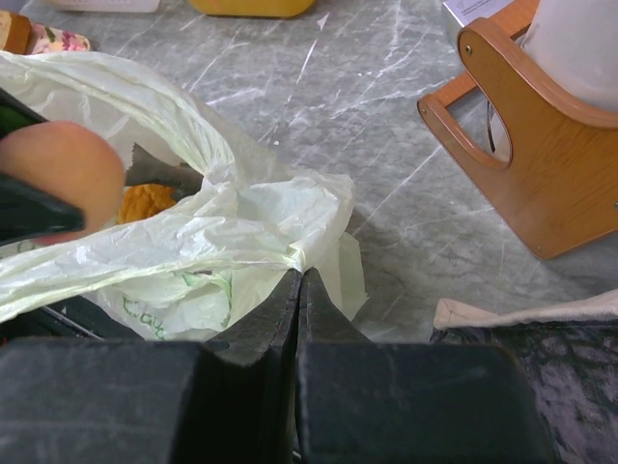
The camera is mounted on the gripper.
The depth of the surface at <331, 21> is 17.8 inches.
The depth of the surface at <500, 25> minus the depth of the surface at <114, 371> comes out to 7.9 inches.
Depth-wise, of the surface at <142, 27> and the surface at <324, 447>, the nearer is the surface at <324, 447>.
Measured from the camera, the surface at <20, 49> is 21.7 inches away.
Judging by eye, the surface at <519, 101> is 8.8 inches from the camera.
The Euclidean distance from the surface at <142, 27> to the surface at <519, 101> measures 20.3 inches.
